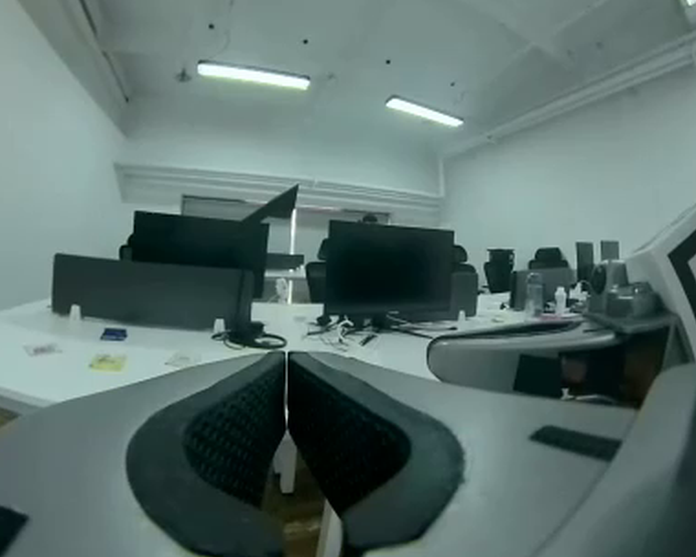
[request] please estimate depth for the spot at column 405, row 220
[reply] The depth is 452 centimeters.
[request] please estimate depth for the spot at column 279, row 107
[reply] The depth is 351 centimeters.
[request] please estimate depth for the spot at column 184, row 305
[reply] The depth is 94 centimeters.
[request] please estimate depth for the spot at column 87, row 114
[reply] The depth is 163 centimeters.
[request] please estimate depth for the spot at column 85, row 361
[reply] The depth is 53 centimeters.
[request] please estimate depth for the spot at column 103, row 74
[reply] The depth is 184 centimeters.
